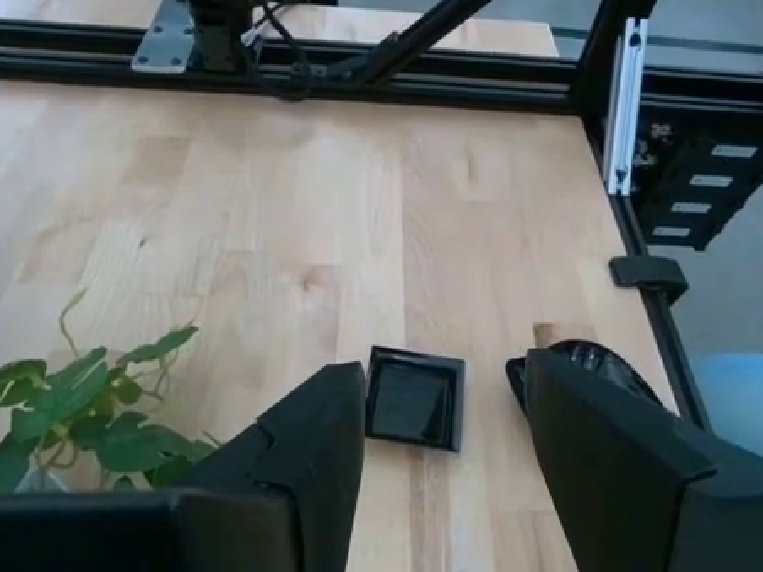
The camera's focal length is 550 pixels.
Query: distance gripper fingertips→the square plate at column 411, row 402?
Result: 9.8 in, roughly.
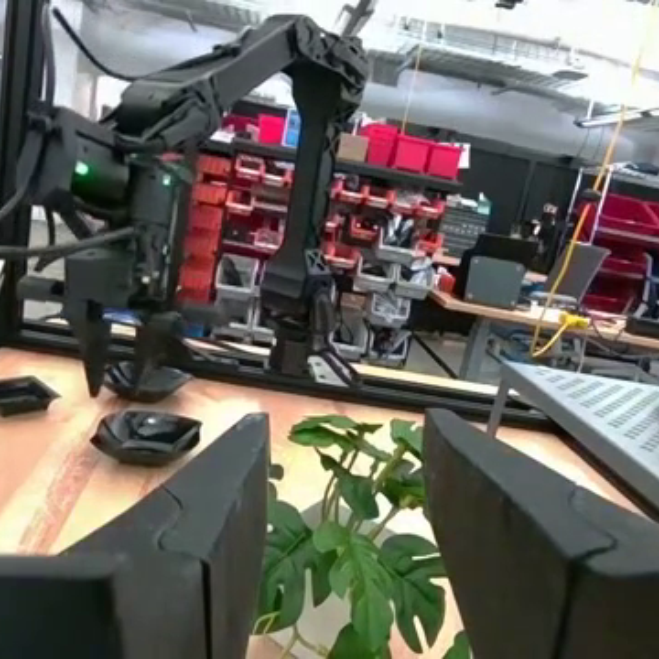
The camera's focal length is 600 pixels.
Query: distance gripper fingertips→the plates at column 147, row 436?
Result: 17.0 in, roughly.
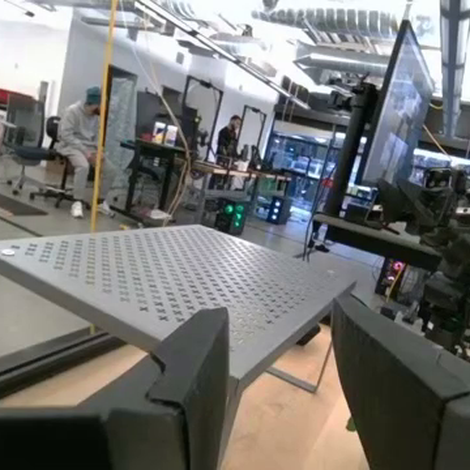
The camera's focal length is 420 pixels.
Query: distance gripper fingertips→the perforated stand at column 158, row 277?
Result: 9.6 in, roughly.
